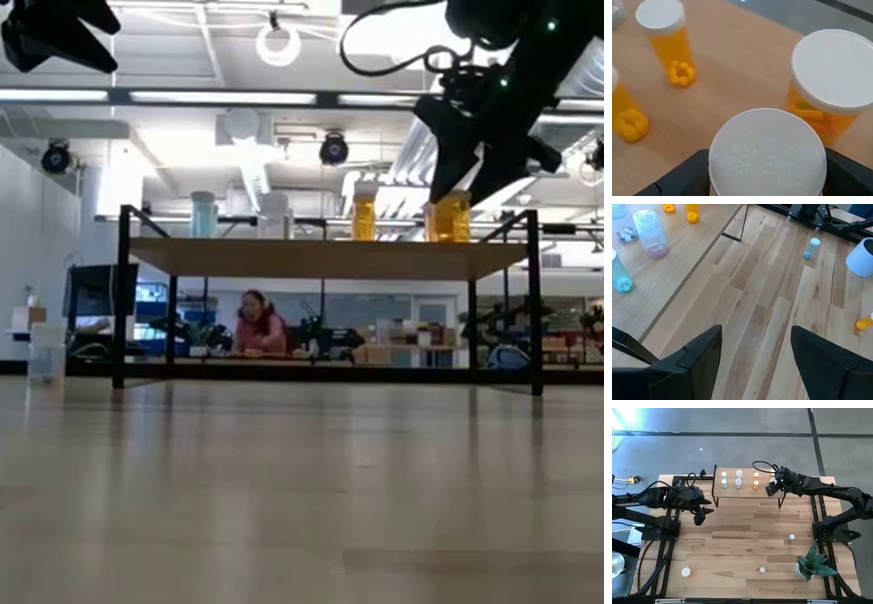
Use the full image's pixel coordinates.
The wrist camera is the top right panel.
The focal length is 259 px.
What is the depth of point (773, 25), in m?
0.211
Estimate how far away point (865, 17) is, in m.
1.475
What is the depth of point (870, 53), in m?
0.117
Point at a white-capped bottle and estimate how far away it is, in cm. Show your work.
Location: (767, 165)
Opposite edges: (708, 166), (826, 166)
Size in the image = 826 - 708 = 118 px
Real size ≈ 4.3 cm
Distance from the camera = focal length · real size / size in the image = 259 · 4.3 / 118 = 9.4 cm
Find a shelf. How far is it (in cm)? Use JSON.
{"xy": [721, 75], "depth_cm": 18.9}
